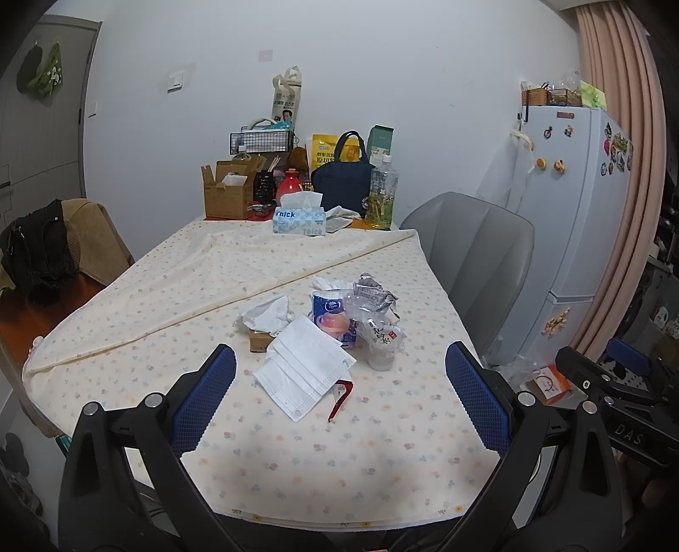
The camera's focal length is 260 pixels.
measured distance the silver wrapper at column 374, row 293 to the white face mask at column 304, row 367: 13 centimetres
measured distance the crumpled tissue at column 267, row 314 to the floral tablecloth at column 297, row 459: 19 centimetres
measured distance the blue-and-pink carton at column 333, row 319 to the tissue box at column 299, row 219: 38 centimetres
